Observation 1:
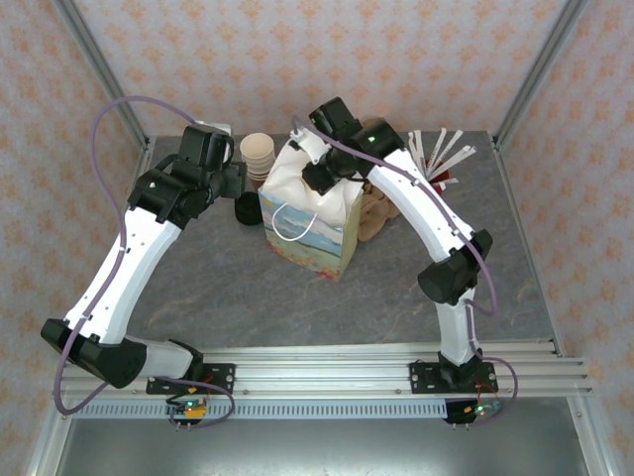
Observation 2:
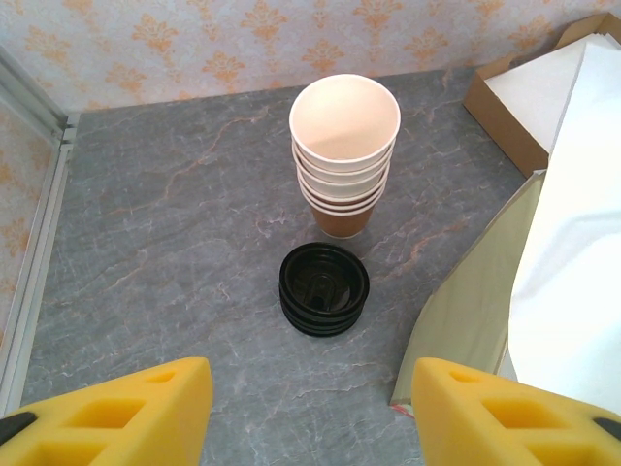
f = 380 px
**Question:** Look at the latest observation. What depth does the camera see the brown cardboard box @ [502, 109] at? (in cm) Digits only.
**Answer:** 45.2

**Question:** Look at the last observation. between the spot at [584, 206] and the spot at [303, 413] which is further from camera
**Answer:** spot at [303, 413]

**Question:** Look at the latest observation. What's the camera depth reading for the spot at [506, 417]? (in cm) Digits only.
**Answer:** 7.2

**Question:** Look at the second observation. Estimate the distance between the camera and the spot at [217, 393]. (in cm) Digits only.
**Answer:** 39.8

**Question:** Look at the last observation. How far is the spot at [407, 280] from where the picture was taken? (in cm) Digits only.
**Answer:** 43.1

